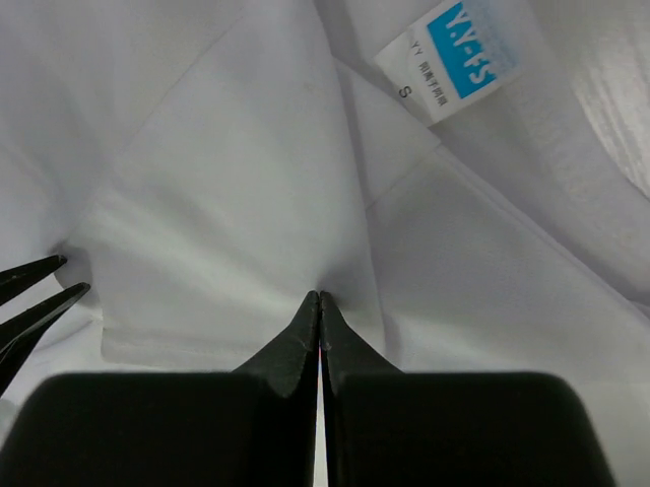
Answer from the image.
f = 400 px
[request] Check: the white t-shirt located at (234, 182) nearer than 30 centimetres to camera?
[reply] yep
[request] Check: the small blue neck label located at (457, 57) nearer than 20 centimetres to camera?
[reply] yep
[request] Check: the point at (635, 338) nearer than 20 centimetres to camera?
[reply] yep
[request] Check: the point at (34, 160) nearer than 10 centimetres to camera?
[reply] nope
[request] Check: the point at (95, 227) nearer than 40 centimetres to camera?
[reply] yep
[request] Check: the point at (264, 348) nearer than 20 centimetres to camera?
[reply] yep
